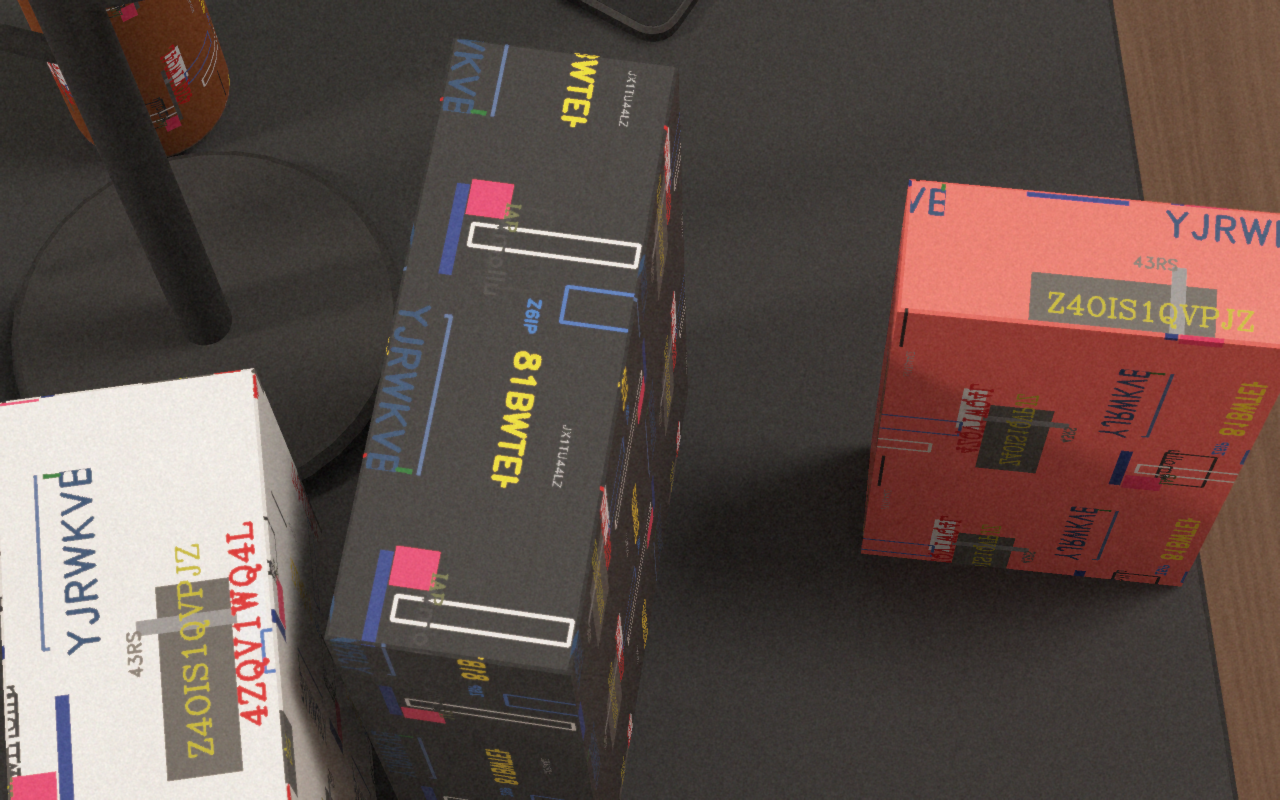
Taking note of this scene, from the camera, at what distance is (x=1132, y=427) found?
681 mm

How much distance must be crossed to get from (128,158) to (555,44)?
0.21 m

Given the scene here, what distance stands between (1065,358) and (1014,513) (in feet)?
0.36

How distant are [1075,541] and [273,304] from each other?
0.847ft

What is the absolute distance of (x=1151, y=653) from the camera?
78.2 cm

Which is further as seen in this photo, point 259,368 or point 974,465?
point 259,368

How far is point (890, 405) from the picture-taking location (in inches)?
27.05

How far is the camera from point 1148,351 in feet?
2.09

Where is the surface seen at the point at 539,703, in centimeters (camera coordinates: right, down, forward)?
(-2.3, 6.9, 59.8)

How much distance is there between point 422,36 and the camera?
87.1cm

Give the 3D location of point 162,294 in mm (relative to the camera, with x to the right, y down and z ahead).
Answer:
(-150, -33, 821)

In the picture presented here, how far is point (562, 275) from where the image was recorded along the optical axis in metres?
0.61

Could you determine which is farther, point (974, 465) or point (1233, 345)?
point (974, 465)

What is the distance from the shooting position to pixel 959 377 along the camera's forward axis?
0.67 metres

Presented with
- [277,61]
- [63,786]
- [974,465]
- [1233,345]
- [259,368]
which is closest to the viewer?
[63,786]

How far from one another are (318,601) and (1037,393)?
7.64 inches

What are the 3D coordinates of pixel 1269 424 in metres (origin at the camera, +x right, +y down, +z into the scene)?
(0.404, 0.016, 1.679)

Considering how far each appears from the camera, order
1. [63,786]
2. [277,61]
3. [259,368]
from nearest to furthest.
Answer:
[63,786]
[259,368]
[277,61]

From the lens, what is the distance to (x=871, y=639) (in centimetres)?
78.6

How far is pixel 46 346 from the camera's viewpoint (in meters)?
0.82

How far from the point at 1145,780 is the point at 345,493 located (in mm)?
257

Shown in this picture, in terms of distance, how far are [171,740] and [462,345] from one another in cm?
11.1
